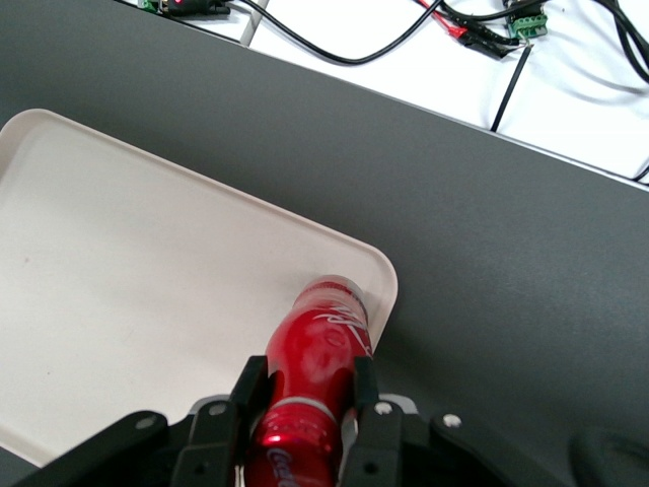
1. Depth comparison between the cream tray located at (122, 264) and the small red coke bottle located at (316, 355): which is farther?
cream tray
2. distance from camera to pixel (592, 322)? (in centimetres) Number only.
30.5
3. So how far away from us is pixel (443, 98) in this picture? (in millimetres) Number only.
342
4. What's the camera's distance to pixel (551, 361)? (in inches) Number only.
12.0
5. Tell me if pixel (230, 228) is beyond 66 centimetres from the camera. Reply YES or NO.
NO
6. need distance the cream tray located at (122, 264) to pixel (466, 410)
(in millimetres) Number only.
310
